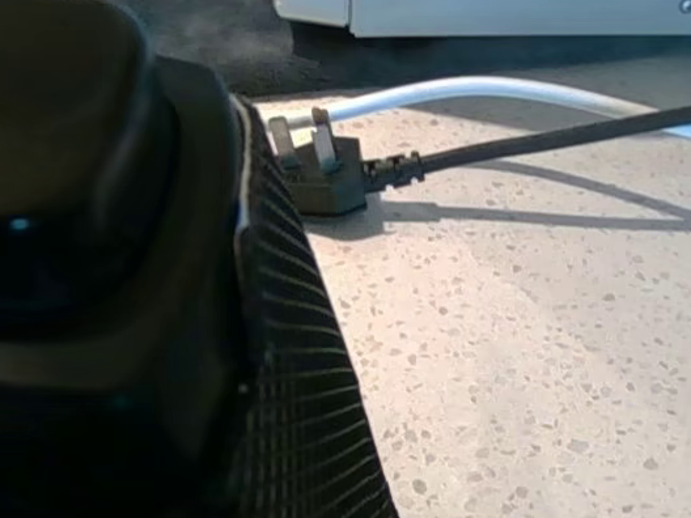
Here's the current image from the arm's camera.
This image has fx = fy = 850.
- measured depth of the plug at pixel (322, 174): 308 mm
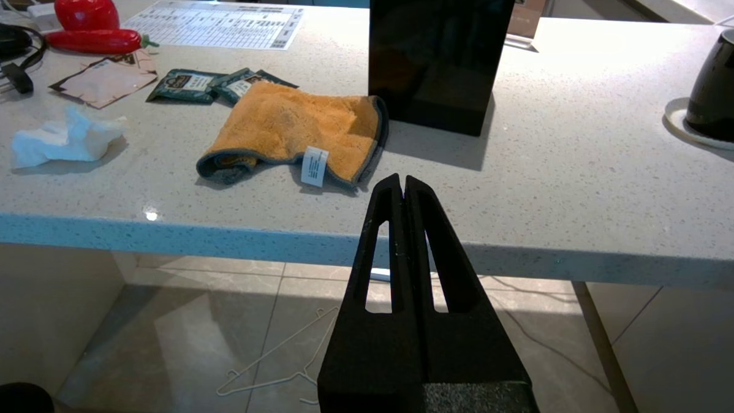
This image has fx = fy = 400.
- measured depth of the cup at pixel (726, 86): 409 mm
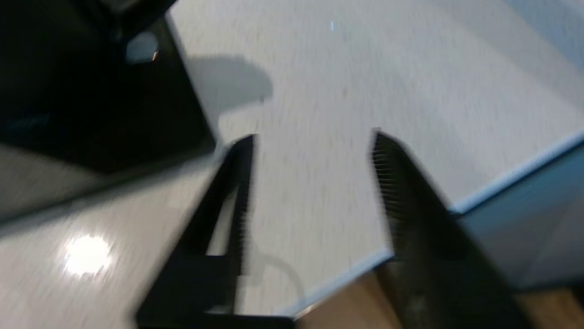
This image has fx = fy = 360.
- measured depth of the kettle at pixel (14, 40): 200 mm
